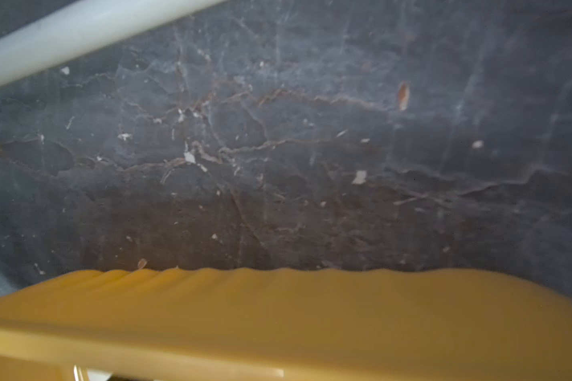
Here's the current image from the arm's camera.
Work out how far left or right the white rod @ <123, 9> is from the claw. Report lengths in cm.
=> left by 3.9cm
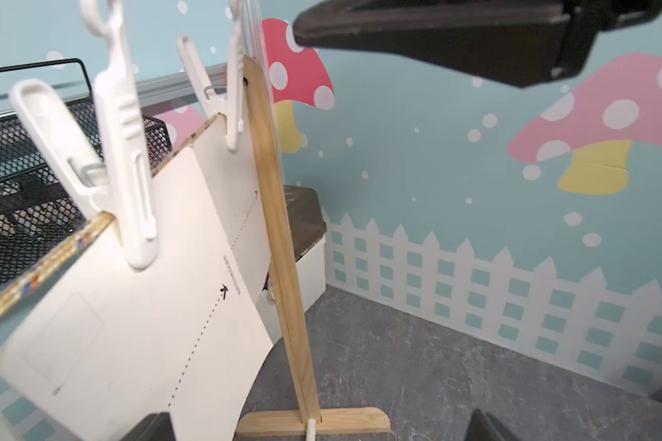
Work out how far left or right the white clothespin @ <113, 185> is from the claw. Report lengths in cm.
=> left by 6.2cm
